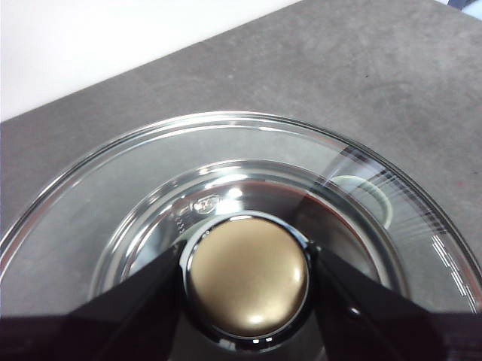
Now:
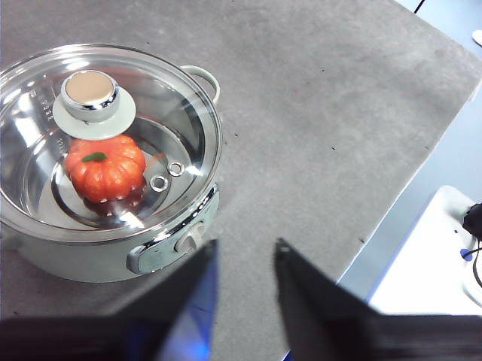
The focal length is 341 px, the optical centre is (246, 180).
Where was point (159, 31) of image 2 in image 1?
[288, 116]
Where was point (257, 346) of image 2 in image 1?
out of view
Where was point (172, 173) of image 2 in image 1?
hidden
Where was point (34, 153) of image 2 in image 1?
hidden
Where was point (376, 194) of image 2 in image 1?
out of view
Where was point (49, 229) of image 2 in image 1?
out of view
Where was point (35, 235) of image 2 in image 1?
out of view
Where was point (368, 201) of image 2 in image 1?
out of view
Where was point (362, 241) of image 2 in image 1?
out of view
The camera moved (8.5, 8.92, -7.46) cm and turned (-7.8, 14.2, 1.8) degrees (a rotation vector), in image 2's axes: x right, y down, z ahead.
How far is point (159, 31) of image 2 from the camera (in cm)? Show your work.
Match in image 1: (288, 116)
Lens distortion: small
Without the rotation = (288, 116) rotated by (7.8, -14.2, -1.8) degrees = (200, 66)
Disparity in x = 200 - 159 = 41 px
Pixels from centre = 200 - 246 = -46 px
Depth = (focal length * move right - pixels from centre * move ahead) / disparity = (341 * 8.5 - (-46) * (-7.46)) / 41 = (2898.5 - 343.16) / 41 = 2555.34 / 41 = 62.3 cm
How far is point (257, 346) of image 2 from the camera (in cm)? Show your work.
Match in image 1: out of view, so can't triangulate
Depth by eye: about 39.8 cm
